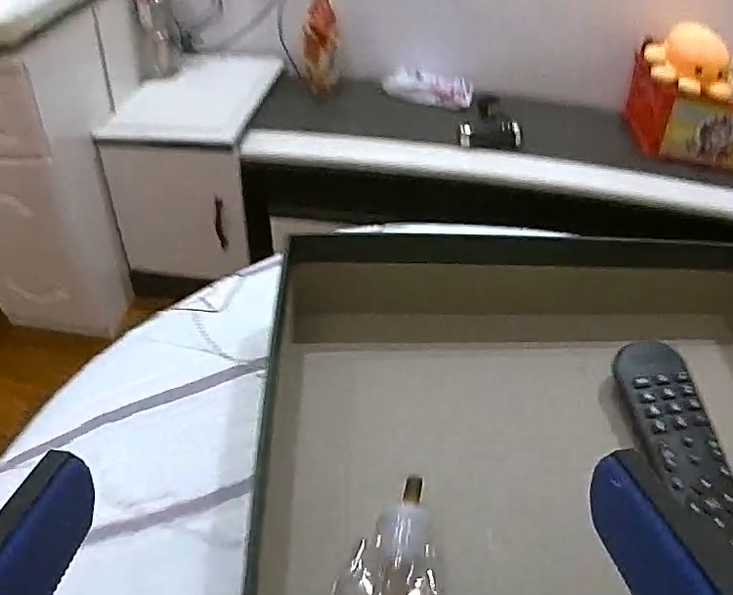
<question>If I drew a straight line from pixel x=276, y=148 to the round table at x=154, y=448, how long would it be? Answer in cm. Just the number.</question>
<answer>88.6</answer>
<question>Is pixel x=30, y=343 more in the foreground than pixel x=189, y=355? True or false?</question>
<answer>False.</answer>
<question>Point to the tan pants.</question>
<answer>Tan pants not visible.</answer>
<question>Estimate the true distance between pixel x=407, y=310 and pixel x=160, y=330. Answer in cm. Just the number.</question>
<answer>13.7</answer>
